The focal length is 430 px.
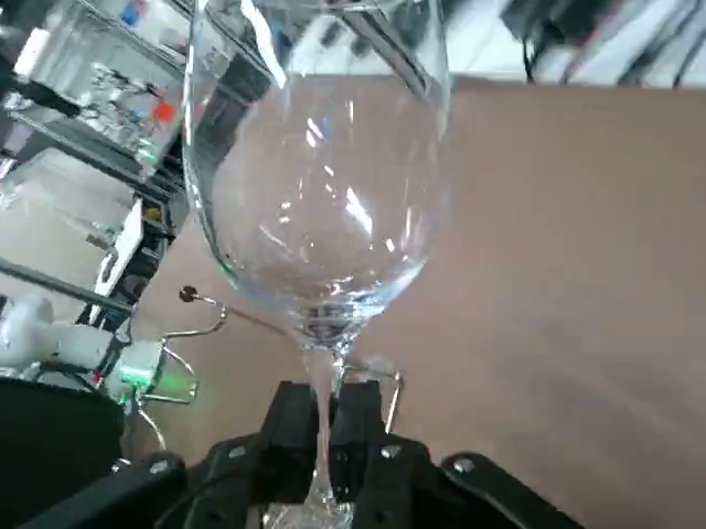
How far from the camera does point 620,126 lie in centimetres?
44.2

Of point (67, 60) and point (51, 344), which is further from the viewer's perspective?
point (67, 60)

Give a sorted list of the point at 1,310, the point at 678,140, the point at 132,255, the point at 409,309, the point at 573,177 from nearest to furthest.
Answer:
the point at 678,140 → the point at 573,177 → the point at 409,309 → the point at 1,310 → the point at 132,255

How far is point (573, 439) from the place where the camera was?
1.159 ft

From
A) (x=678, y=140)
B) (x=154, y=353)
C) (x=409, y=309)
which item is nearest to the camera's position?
(x=678, y=140)

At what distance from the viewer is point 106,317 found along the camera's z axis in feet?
8.77

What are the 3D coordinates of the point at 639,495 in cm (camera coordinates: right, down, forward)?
(20.5, 16.4, 30.6)

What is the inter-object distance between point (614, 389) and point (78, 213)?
4.49 meters

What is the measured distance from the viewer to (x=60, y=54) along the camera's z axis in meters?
3.76

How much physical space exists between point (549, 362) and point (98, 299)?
175.5cm

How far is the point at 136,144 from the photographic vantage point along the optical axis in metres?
4.11

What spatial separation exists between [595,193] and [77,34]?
4.70m

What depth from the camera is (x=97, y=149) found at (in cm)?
399.1

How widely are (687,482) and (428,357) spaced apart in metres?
0.26

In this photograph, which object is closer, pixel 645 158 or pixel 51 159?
pixel 645 158

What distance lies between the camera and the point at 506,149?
1.811 ft

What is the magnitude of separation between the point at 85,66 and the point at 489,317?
4656 millimetres

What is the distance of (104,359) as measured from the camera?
112.5 centimetres

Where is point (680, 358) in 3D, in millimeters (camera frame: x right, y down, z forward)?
(247, 69, 322)

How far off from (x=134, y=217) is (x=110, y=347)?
2.22 metres

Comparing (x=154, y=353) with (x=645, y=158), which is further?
(x=154, y=353)

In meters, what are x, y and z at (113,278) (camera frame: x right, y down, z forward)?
(-1.548, 0.059, 2.697)

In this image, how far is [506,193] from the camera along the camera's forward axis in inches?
20.56
